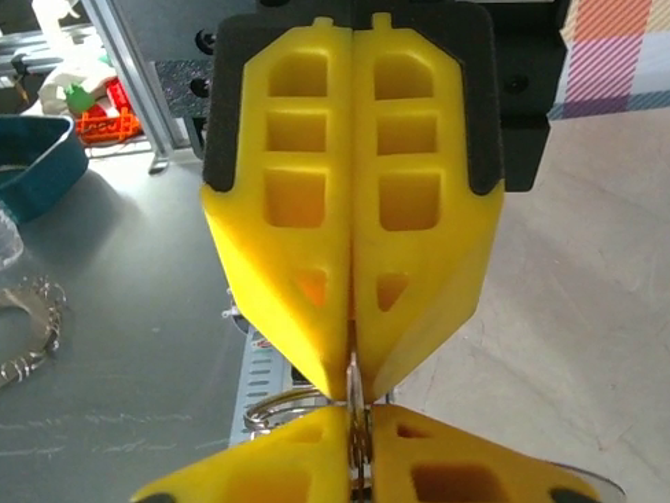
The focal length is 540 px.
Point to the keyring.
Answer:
(357,412)

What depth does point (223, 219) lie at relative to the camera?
8.8 centimetres

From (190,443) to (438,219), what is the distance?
0.423 meters

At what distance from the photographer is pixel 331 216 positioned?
0.087 m

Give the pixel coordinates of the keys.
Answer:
(273, 404)

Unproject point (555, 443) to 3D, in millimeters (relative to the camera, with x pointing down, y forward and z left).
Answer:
(144, 404, -166)

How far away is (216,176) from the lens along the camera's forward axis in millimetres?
91

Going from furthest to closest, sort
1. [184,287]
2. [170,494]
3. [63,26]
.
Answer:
[63,26] > [184,287] > [170,494]

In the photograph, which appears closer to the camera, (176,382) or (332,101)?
(332,101)

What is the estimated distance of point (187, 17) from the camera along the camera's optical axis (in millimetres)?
121

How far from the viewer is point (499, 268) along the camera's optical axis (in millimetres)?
527

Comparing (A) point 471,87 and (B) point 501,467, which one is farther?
(A) point 471,87

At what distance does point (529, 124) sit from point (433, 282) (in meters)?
0.077

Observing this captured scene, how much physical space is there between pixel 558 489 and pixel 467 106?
0.198ft

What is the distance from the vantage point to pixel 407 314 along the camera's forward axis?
8.3 centimetres

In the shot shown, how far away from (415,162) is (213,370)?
448 mm

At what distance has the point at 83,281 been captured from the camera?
61.0 cm

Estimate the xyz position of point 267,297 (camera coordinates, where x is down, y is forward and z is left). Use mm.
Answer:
(7, 88, 11)

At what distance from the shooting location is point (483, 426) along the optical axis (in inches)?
16.60
